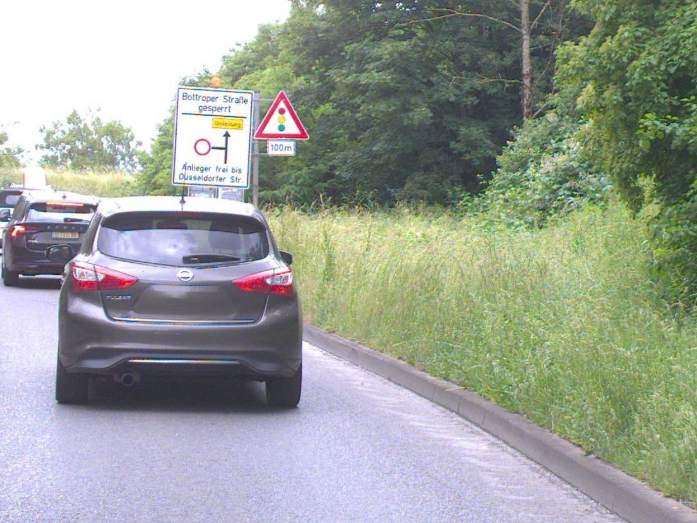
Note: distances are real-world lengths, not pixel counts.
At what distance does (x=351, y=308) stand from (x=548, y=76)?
2802cm

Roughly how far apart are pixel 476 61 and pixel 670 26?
3692 centimetres

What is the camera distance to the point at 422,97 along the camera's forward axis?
5163 cm

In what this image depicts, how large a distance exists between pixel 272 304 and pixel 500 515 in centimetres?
457

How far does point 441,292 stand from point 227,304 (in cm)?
439

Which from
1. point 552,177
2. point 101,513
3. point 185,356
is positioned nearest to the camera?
point 101,513

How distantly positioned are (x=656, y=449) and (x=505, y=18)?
1645 inches

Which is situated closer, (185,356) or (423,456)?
(423,456)

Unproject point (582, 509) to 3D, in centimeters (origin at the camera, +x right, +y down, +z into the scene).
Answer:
(120, 126, 1126)

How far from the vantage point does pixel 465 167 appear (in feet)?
176

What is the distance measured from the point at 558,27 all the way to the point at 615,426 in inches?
1729

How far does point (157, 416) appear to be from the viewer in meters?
15.5

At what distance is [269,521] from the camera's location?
10.7 m

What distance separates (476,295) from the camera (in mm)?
18384

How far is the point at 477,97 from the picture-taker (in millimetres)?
52622

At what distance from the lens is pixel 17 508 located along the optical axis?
10.8m

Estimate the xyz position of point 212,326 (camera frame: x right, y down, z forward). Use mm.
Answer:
(-943, 444, 15298)

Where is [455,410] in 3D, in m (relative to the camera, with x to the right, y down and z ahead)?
(0.80, 1.11, 16.48)

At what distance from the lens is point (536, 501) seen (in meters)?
11.5

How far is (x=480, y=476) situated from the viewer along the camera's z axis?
12.6m

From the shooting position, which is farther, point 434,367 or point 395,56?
point 395,56

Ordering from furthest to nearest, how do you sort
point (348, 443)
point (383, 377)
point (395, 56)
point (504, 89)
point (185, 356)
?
point (504, 89), point (395, 56), point (383, 377), point (185, 356), point (348, 443)

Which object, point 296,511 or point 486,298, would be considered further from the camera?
point 486,298
